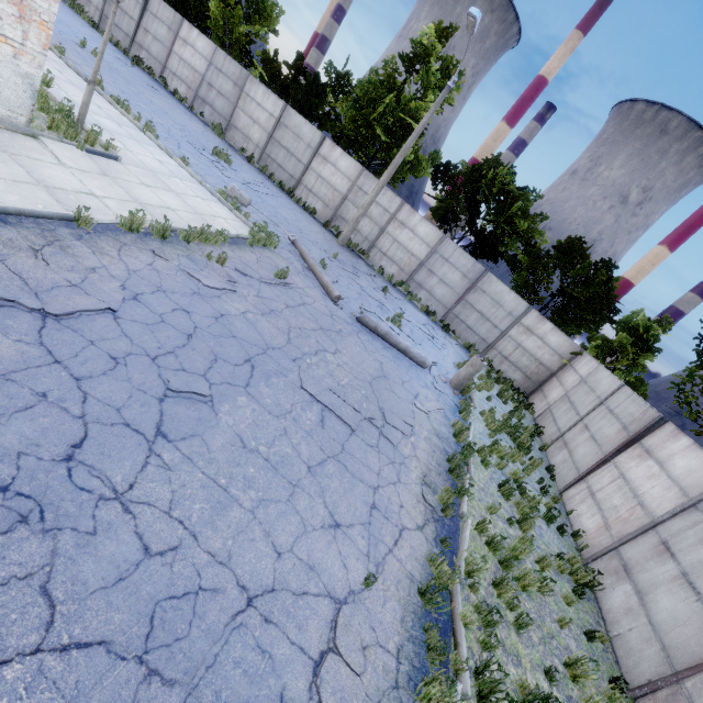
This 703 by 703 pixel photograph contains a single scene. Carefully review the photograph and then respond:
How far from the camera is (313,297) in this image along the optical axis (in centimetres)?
1086

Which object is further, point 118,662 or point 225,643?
point 225,643

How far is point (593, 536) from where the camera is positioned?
29.5 feet

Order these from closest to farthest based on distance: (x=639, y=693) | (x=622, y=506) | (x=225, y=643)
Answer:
(x=225, y=643)
(x=639, y=693)
(x=622, y=506)

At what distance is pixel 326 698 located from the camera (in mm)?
3275

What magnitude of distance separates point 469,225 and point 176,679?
25.5 m

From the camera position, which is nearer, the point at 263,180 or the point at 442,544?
the point at 442,544

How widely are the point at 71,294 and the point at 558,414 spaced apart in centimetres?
1661

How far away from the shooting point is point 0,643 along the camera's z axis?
94.3 inches

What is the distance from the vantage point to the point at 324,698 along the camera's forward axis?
3.26 metres

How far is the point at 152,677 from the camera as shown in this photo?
2717 millimetres

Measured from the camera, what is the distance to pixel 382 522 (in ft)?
18.0

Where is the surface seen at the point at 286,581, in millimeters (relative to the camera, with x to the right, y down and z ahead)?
(-723, 2546, 3889)

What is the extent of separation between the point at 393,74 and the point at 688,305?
92.2 m

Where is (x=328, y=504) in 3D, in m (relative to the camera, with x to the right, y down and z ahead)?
(-0.33, 2.22, 5.08)

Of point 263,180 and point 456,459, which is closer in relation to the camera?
point 456,459

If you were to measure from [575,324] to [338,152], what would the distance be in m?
16.6

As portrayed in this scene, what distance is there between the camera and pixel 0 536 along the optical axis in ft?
9.11

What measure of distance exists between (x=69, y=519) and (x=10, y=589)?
59 cm

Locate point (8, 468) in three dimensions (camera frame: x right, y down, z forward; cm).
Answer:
(-305, 104, 312)

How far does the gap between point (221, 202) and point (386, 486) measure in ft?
35.5

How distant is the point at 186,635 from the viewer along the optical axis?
119 inches

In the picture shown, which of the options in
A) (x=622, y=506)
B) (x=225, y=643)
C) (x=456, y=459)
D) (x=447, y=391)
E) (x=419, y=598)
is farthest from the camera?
(x=447, y=391)
